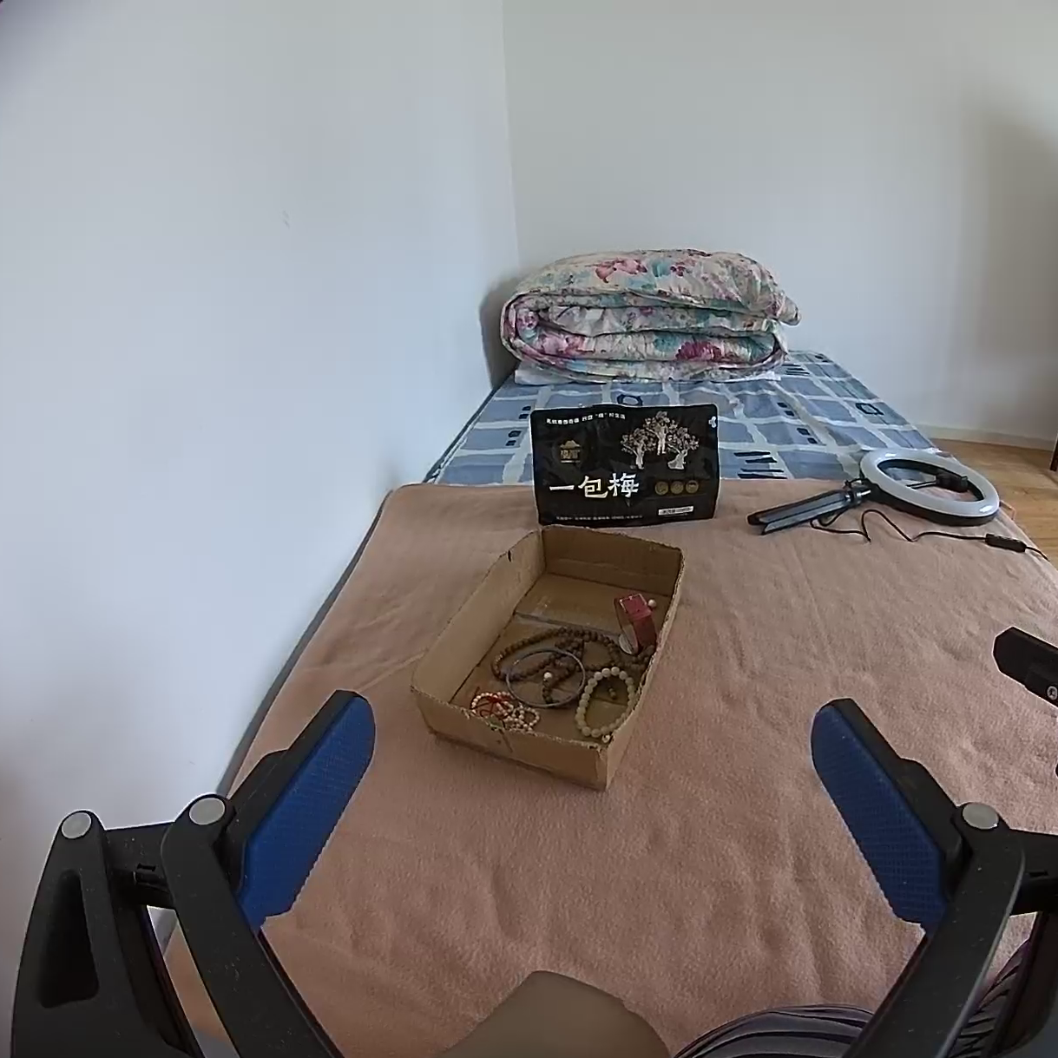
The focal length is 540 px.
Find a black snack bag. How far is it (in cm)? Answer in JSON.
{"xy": [607, 463], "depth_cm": 65.7}
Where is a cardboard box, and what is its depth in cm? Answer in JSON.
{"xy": [564, 577], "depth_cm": 59.5}
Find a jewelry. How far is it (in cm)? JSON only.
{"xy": [612, 672], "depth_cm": 45.0}
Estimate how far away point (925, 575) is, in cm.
56.3
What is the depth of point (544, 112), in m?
1.27
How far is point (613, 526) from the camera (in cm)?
69.1
